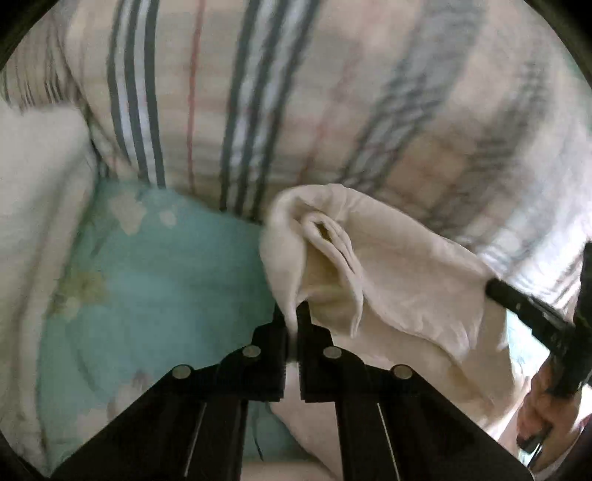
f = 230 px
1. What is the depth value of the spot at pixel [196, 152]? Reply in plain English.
That's 4.8 inches.
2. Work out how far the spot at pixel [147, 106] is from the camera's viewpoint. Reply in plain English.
It's about 3.7 inches away.
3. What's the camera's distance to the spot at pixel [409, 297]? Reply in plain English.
Looks like 5.0 inches.
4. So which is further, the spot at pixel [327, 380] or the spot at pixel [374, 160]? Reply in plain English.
The spot at pixel [374, 160] is farther.
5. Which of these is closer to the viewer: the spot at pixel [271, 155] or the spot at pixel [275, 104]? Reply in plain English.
That's the spot at pixel [275, 104].
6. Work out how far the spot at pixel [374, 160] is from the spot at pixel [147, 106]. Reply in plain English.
I get 5.4 inches.
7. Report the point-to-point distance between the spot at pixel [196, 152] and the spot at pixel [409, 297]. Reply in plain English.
Approximately 6.3 inches.
